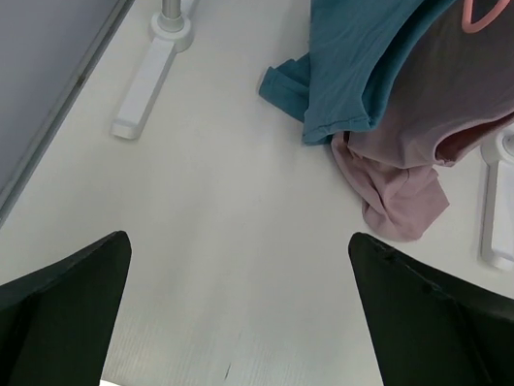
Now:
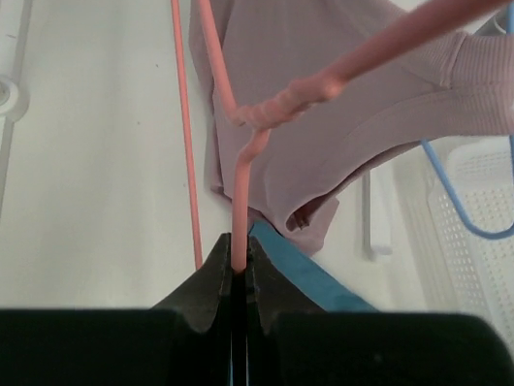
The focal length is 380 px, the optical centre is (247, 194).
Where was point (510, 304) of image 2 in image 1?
out of view
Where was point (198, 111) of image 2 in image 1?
hidden
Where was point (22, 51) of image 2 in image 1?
[198, 1]
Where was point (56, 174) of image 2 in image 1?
[202, 103]
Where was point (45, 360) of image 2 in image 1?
on the gripper
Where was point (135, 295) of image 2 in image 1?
[250, 228]
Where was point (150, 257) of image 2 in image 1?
[271, 198]
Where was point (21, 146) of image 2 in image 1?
[178, 73]
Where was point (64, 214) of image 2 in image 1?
[201, 138]
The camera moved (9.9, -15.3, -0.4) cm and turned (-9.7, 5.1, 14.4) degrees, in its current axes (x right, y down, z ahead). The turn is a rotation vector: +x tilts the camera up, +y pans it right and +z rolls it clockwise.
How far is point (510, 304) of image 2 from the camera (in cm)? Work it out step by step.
Same point in image 1: out of view, so can't triangulate
Depth by eye ≈ 52.7 cm
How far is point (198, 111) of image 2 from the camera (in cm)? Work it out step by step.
Same point in image 1: hidden, so can't triangulate
Depth by eye ≈ 52.8 cm
